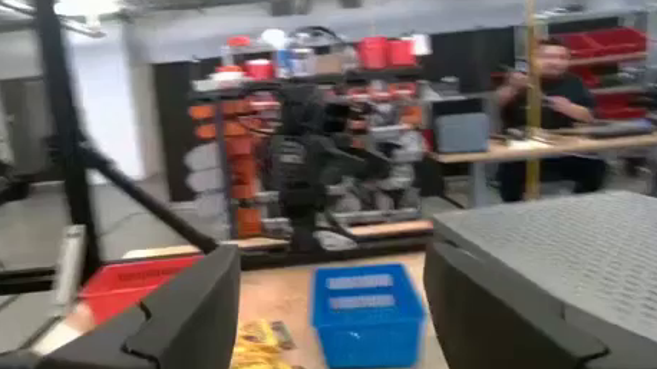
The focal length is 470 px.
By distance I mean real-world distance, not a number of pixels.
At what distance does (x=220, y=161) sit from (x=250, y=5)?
1.958 m

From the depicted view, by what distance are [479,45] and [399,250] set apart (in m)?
3.662

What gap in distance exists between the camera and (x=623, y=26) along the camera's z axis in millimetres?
3917

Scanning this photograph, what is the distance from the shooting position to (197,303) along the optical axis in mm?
71

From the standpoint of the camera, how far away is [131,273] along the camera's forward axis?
0.658m

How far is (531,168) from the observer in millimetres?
2851

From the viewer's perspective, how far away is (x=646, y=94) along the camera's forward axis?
109.76 inches

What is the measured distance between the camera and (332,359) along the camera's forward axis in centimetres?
45.3

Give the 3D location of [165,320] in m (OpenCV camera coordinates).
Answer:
(-0.024, 0.020, 0.065)

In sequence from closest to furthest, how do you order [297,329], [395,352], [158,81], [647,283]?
[647,283], [395,352], [297,329], [158,81]

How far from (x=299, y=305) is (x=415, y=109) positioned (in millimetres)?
1955

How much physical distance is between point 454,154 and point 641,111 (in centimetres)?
123.8

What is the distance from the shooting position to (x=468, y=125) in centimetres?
231.2

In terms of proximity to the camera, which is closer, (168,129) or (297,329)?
(297,329)

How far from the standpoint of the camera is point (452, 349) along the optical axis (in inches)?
3.67

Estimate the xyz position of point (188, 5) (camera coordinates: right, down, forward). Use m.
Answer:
(-1.260, -1.613, 4.048)

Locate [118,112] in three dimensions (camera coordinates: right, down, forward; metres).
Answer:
(-1.932, -0.660, 4.086)

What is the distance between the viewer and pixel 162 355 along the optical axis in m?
0.057

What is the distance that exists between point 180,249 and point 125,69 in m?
3.795

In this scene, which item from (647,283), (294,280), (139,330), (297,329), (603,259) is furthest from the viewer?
(294,280)

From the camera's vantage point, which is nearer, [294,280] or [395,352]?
[395,352]

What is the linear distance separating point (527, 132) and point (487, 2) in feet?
7.078

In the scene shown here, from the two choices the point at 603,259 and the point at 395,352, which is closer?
the point at 603,259
